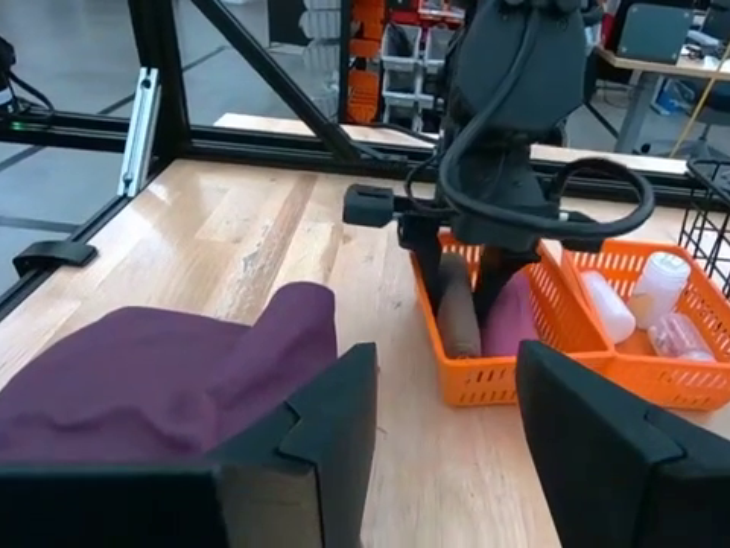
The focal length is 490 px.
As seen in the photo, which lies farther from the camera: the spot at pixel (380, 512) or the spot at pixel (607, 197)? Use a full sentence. Looking at the spot at pixel (380, 512) and the spot at pixel (607, 197), the one further back is the spot at pixel (607, 197).
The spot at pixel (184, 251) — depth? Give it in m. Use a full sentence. Measured from the camera, the spot at pixel (184, 251) is 0.47 meters away.
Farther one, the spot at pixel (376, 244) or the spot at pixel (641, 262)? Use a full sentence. Given the spot at pixel (376, 244) and the spot at pixel (641, 262), the farther one from the lens is the spot at pixel (376, 244).
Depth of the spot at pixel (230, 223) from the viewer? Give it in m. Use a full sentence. As far as I can tell, the spot at pixel (230, 223) is 0.52 meters from the camera.
